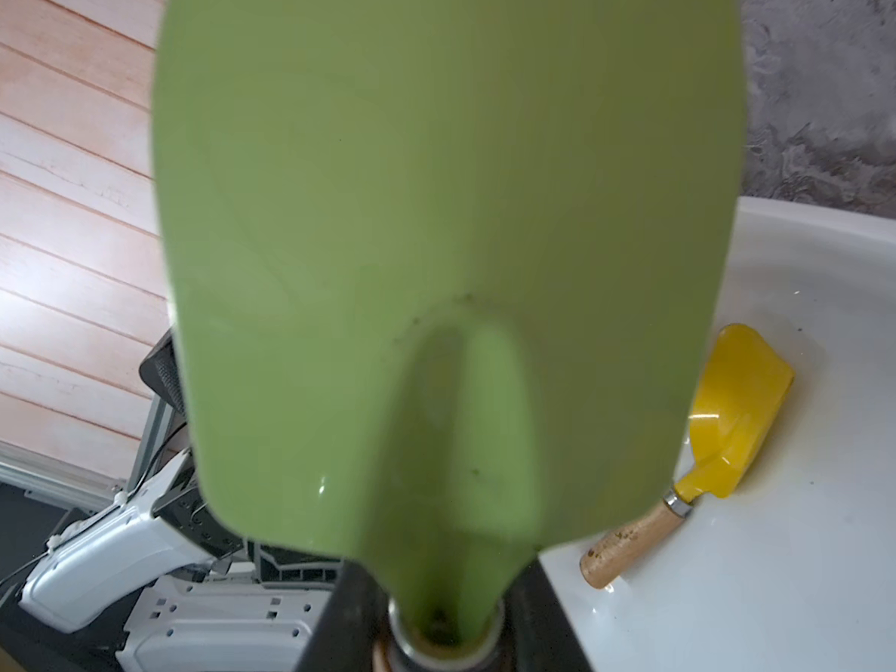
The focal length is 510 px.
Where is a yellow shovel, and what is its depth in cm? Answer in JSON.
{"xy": [744, 383], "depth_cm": 27.7}
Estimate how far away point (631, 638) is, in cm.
32.2
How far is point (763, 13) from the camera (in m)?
0.422
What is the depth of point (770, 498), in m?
0.267
